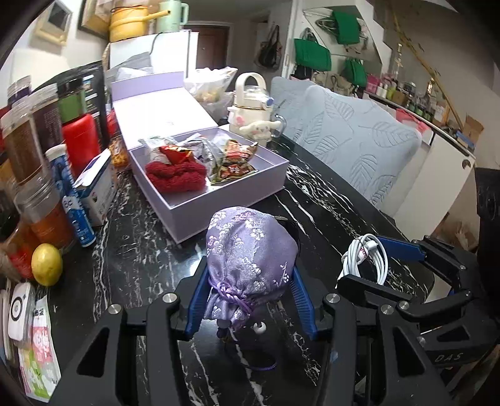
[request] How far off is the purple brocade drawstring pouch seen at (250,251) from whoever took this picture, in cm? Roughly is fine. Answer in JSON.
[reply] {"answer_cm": 10}
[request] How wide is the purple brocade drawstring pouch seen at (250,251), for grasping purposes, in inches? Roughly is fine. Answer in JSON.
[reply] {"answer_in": 2}
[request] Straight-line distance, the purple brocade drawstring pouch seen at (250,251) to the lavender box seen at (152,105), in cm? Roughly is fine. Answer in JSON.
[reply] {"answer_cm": 48}
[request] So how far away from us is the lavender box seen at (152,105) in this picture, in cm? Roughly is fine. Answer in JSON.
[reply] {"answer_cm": 39}
